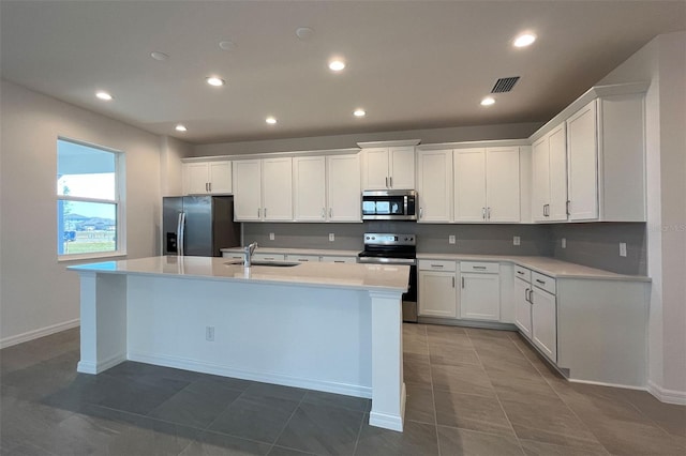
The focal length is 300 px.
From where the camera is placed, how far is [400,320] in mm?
1949

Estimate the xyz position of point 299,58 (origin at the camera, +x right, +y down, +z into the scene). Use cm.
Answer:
(-38, -149, 264)

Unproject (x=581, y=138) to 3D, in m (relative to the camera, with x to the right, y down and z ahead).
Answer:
(2.12, -0.80, 2.68)

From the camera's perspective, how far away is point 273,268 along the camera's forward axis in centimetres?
269

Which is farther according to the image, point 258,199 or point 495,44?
point 258,199

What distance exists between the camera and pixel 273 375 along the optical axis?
2.47 metres

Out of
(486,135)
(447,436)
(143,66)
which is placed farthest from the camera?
(486,135)

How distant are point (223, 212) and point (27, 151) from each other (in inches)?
89.2

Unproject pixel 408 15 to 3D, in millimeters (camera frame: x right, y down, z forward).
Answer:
(459, -1482, 2098)

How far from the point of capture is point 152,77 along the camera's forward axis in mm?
3008

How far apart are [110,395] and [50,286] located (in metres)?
2.20

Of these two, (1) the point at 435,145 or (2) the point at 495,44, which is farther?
(1) the point at 435,145

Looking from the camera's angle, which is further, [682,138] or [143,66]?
[143,66]

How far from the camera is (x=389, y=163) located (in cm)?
433

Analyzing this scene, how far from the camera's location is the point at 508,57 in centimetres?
261

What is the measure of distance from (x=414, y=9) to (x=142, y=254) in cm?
490

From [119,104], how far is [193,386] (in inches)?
136

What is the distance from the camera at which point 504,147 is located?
3967 millimetres

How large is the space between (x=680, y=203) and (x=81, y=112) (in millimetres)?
6195

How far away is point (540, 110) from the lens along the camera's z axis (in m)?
3.81

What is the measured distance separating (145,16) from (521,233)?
471cm

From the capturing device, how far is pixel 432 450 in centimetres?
174

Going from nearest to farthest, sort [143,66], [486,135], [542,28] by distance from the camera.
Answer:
[542,28] < [143,66] < [486,135]
